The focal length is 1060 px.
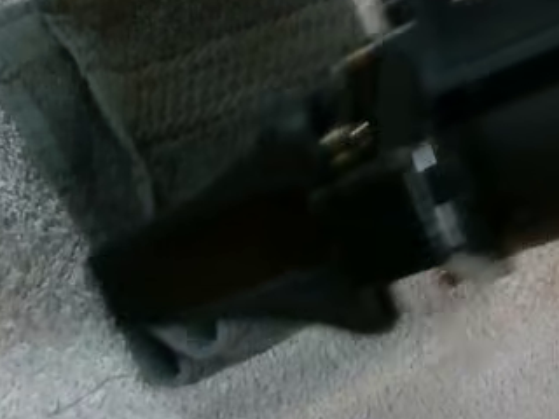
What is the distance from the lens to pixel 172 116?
347mm

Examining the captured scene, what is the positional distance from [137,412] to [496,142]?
163mm

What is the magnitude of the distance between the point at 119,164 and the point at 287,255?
122mm

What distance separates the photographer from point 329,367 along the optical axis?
14.82 inches

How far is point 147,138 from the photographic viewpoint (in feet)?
1.12

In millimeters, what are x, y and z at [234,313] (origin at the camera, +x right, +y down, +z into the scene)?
(-10, 24, 247)

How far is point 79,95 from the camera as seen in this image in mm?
335

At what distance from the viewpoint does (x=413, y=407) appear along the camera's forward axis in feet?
1.28

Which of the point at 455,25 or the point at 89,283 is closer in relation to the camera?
the point at 455,25

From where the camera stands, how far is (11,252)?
32.9cm

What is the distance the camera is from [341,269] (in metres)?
0.22

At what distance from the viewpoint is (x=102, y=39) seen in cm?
34.3

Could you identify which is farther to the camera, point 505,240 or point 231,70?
point 231,70

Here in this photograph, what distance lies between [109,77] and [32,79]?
0.03 meters

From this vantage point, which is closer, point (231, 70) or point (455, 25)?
point (455, 25)

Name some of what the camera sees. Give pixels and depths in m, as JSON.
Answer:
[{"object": "folded towel", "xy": [173, 74], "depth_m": 0.352}]

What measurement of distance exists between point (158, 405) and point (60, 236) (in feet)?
0.21

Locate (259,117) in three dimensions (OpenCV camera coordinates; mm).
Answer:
(-7, -31, 362)
